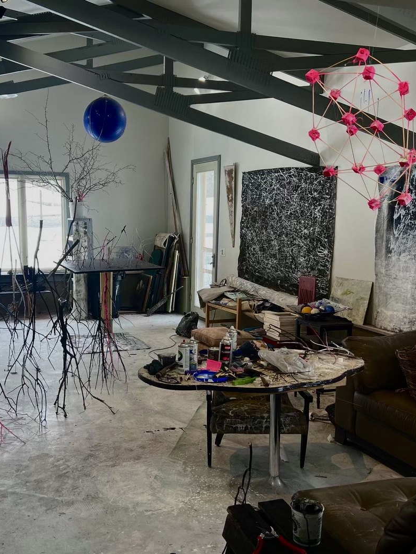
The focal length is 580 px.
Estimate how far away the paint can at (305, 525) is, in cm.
195.0
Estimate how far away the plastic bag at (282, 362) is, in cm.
344.3
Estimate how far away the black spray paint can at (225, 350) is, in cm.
372.7
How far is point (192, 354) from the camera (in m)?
3.53
